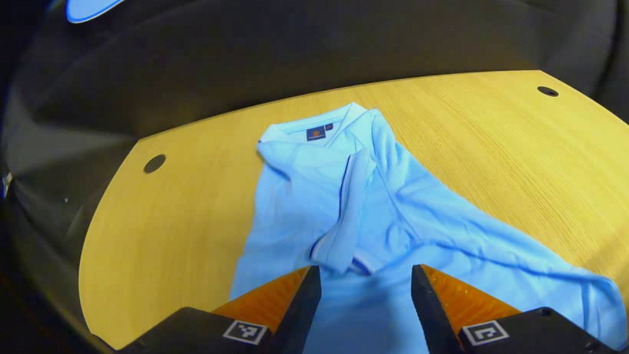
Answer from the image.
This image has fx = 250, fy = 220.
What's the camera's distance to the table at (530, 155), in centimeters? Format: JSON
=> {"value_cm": 22.6}
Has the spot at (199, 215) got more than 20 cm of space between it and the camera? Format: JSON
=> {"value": true}
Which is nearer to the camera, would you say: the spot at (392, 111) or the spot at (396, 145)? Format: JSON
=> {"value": "spot at (396, 145)"}
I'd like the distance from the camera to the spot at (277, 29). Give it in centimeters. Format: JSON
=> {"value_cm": 33.7}
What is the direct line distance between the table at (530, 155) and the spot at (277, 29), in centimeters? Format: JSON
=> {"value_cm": 44.1}
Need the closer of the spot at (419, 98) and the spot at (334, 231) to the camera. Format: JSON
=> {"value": "spot at (334, 231)"}
